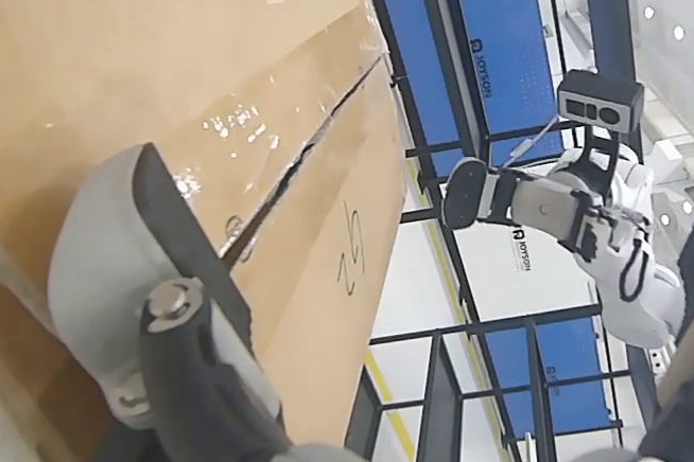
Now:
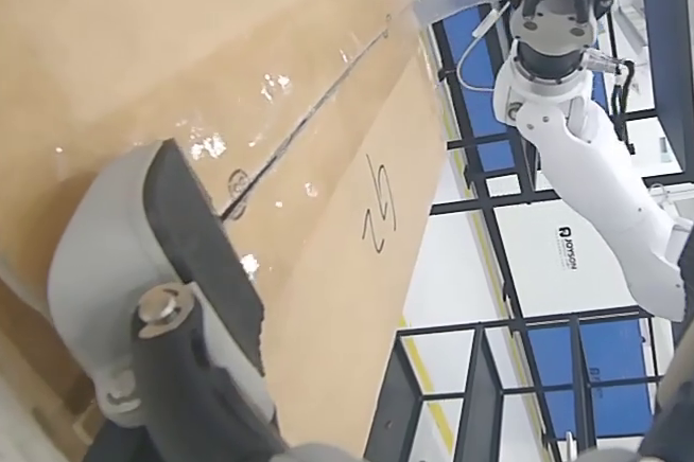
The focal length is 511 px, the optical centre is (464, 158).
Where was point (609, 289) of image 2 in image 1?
[563, 289]
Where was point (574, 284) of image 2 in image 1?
[529, 285]
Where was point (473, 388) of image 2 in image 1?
[433, 394]
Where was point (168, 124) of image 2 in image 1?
hidden
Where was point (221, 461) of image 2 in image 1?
on the gripper
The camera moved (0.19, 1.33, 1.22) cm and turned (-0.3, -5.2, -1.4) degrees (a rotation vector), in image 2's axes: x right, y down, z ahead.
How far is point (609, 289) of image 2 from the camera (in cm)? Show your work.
Same point in image 1: (563, 289)
Lens distortion: small
With the camera's turn undone = (563, 289) rotated by (0.3, 5.2, 1.4) degrees = (609, 292)
Disparity in y = 292 - 289 = 3 px, too small to triangulate
Depth: about 376.6 cm
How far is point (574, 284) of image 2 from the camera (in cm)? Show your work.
Same point in image 1: (529, 285)
Lens distortion: small
With the camera's turn undone = (529, 285) rotated by (0.3, 5.2, 1.4) degrees = (574, 286)
Disparity in y = 286 - 284 = 2 px, too small to triangulate
Depth: about 381.0 cm
